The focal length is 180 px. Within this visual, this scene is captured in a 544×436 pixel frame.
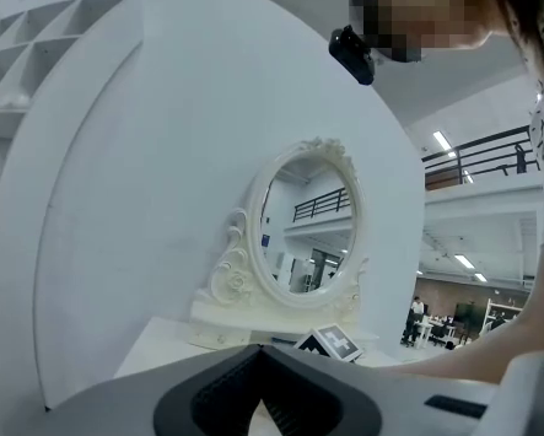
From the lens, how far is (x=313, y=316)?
64.9 centimetres

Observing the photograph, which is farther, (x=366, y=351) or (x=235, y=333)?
(x=366, y=351)

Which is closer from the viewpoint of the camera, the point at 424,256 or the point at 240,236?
the point at 240,236

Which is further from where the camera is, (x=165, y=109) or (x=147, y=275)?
(x=165, y=109)

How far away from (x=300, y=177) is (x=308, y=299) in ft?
1.577

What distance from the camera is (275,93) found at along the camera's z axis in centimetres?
78.1

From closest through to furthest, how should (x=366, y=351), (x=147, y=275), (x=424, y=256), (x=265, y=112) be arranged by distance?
(x=147, y=275) → (x=366, y=351) → (x=265, y=112) → (x=424, y=256)

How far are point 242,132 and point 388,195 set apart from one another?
0.810 m

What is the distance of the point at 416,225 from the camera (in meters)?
1.060

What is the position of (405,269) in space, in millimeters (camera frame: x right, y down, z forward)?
(806, 275, 957)

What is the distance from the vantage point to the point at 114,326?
43.2cm

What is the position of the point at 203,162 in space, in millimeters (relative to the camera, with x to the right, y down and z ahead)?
(-236, -199, 630)

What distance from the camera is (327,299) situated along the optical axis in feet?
2.235

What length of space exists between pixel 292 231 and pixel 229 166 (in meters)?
0.337

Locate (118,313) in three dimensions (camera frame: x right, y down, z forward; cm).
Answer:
(-51.3, 29.8, 44.7)

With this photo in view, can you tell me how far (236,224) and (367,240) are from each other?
62.7 centimetres

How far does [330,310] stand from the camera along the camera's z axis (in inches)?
26.85

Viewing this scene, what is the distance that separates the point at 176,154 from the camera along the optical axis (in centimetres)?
60.3

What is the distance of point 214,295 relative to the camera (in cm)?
53.3

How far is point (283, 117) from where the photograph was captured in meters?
0.772

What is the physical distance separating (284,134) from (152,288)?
0.758 metres

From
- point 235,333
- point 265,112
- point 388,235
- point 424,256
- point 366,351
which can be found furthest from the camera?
point 424,256

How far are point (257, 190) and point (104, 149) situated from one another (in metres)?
0.571
